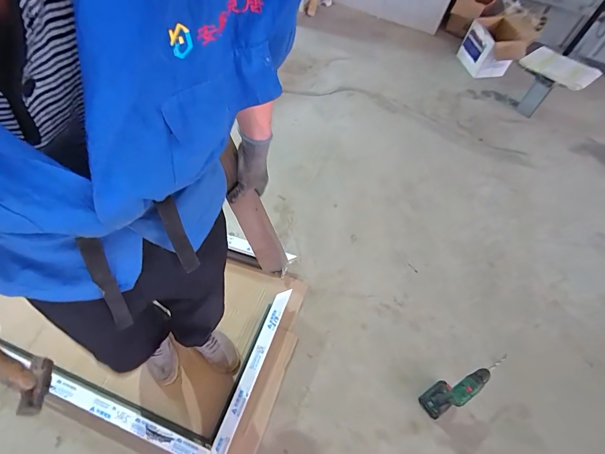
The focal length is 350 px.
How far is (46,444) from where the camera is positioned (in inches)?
41.97

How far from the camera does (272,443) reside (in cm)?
111.0

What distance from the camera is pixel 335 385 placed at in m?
1.235

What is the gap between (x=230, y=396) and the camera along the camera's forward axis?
112.9 cm

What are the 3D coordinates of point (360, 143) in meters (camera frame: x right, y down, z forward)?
(0.329, -0.480, 2.065)

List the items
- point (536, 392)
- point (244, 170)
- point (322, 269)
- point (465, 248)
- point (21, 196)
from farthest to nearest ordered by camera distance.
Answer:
point (465, 248)
point (322, 269)
point (536, 392)
point (244, 170)
point (21, 196)

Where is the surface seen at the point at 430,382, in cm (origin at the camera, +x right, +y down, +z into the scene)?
(44.0, 54.1, 126.5)

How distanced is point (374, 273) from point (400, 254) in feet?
0.522

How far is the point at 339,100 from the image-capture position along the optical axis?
219.5 centimetres

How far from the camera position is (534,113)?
2365mm

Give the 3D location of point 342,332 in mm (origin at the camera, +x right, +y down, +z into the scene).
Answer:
(146, 397, 1339)

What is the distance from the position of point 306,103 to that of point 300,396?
5.251 ft

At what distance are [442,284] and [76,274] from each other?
53.79 inches

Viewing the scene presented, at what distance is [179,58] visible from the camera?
0.819 ft

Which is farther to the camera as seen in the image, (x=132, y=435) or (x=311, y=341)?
(x=311, y=341)

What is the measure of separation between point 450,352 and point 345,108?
4.901 ft

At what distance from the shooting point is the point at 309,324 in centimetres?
135.4

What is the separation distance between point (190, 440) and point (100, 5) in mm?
1176

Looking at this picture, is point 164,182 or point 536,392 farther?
point 536,392

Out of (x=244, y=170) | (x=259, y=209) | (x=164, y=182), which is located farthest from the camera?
(x=259, y=209)

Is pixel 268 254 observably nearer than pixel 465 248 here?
Yes

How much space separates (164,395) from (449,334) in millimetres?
1039

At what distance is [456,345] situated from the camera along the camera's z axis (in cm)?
130.7
